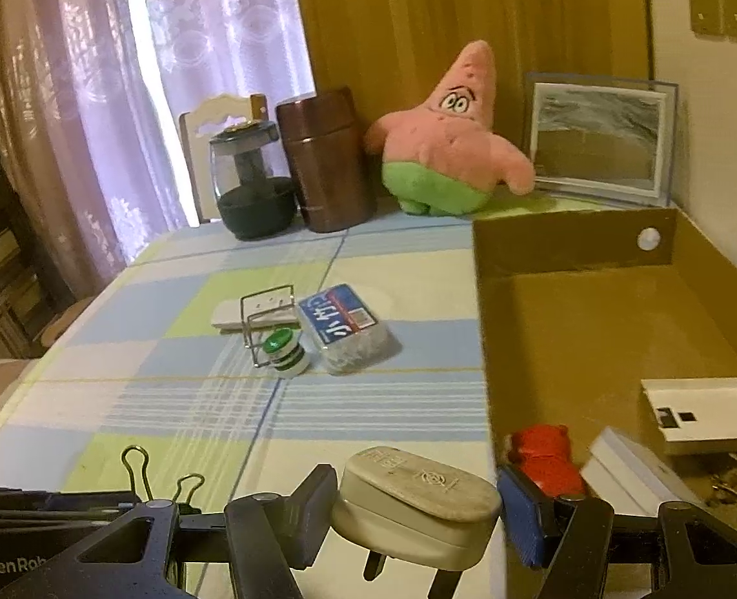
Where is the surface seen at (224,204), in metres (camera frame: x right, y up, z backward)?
(-0.216, 0.145, -0.694)

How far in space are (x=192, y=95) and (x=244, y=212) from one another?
1104 mm

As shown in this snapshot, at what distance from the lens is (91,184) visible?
1709mm

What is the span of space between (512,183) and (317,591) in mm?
512

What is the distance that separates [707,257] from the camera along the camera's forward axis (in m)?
0.345

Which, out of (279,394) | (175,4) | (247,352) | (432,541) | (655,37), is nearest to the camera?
(432,541)

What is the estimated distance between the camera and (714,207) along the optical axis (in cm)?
45.9

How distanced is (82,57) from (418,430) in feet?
6.212

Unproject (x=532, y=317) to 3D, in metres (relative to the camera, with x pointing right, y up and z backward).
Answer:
(0.141, -0.014, -0.401)

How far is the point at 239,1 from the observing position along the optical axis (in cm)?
131.4

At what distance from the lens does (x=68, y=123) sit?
5.174 feet

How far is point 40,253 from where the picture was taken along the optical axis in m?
1.945

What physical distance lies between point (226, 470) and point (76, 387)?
0.266 metres

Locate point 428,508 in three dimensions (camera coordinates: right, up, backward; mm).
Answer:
(14, -51, -110)

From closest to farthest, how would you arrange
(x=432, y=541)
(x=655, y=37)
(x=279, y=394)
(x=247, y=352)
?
(x=432, y=541), (x=279, y=394), (x=247, y=352), (x=655, y=37)

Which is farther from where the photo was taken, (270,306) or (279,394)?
(270,306)

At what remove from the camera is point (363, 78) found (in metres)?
0.656

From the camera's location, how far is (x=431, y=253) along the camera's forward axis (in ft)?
1.815

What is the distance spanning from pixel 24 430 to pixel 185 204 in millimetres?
1409

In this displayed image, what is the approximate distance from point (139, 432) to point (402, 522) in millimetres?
345

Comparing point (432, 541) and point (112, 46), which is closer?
point (432, 541)

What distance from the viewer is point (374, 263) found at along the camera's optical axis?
1.834 ft

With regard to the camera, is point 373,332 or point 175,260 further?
point 175,260
